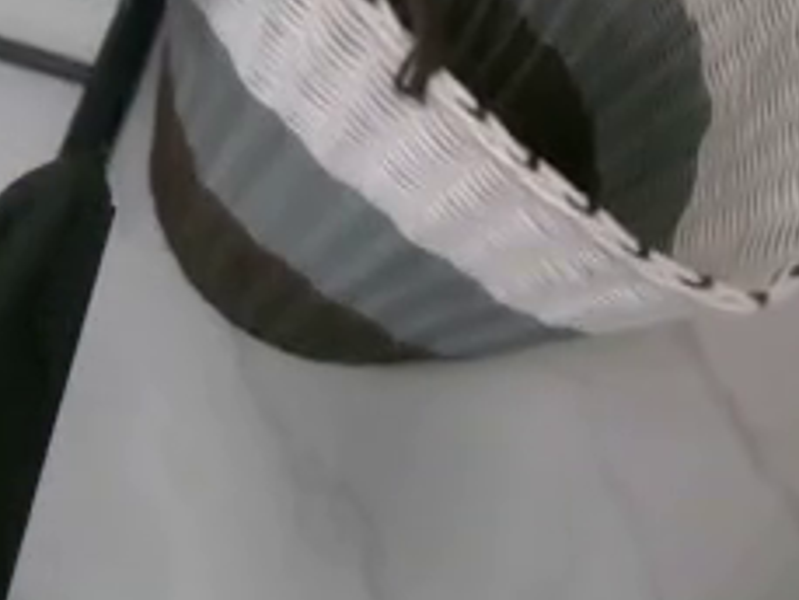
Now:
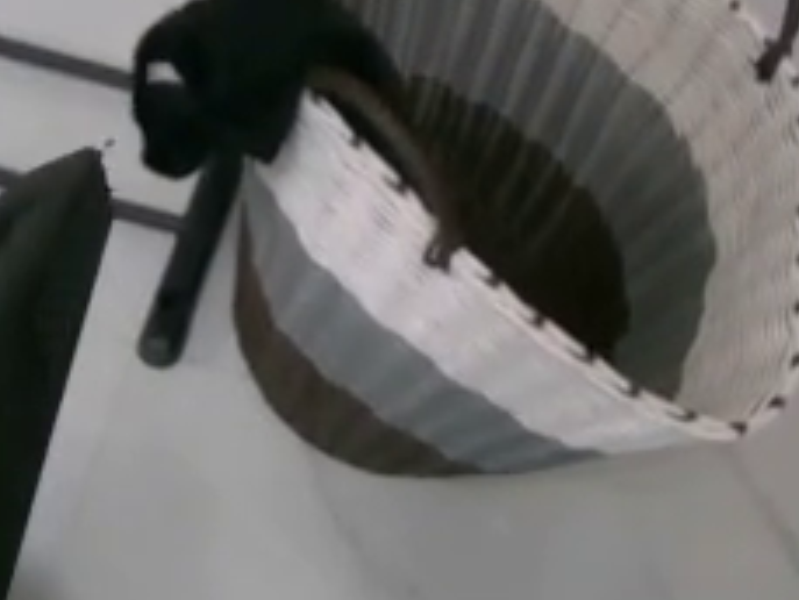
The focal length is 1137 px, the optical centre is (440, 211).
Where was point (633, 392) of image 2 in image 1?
[641, 252]
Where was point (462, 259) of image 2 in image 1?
[441, 85]
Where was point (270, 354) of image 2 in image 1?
[193, 219]
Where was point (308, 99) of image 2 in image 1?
out of view
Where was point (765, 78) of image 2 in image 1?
out of view
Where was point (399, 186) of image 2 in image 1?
out of view
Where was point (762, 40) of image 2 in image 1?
out of view
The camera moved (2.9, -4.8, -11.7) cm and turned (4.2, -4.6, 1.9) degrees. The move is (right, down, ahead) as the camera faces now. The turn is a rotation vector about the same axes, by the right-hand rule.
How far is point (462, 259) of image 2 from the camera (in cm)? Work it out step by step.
Same point in image 1: (441, 85)
Lens distortion: small
Without the rotation = (441, 85) rotated by (-4.2, 4.6, -1.9) degrees = (529, 167)
Disparity in y = 167 - 259 = -92 px
Pixels from centre = 167 - 211 = -44 px
Depth = (focal length × move down - pixels from centre × move ahead) / disparity = (1137 × (-4.8) - (-44) × (-11.7)) / (-92) = (-5457.6 - 514.8) / (-92) = -5972.4 / (-92) = 64.9 cm
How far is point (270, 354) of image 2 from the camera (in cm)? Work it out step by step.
Same point in image 1: (193, 219)
Lens distortion: small
Without the rotation = (193, 219) rotated by (-4.2, 4.6, -1.9) degrees = (288, 308)
Disparity in y = 308 - 354 = -46 px
Pixels from centre = 308 - 211 = 97 px
Depth = (focal length × move down - pixels from centre × move ahead) / disparity = (1137 × (-4.8) - 97 × (-11.7)) / (-46) = (-5457.6 - (-1134.9)) / (-46) = -4322.7 / (-46) = 94.0 cm
